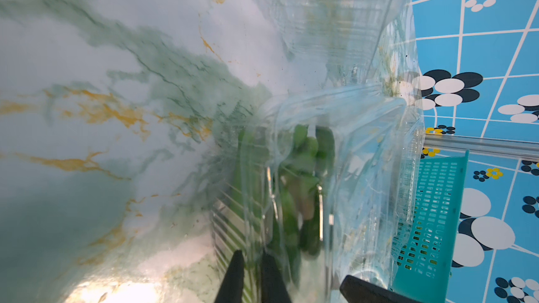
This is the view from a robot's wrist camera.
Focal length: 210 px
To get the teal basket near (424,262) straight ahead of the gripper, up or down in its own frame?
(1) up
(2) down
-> (2) down
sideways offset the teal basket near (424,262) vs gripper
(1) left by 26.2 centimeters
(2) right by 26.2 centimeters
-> (2) right by 26.2 centimeters
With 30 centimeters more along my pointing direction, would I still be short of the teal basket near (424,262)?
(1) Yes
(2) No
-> (2) No
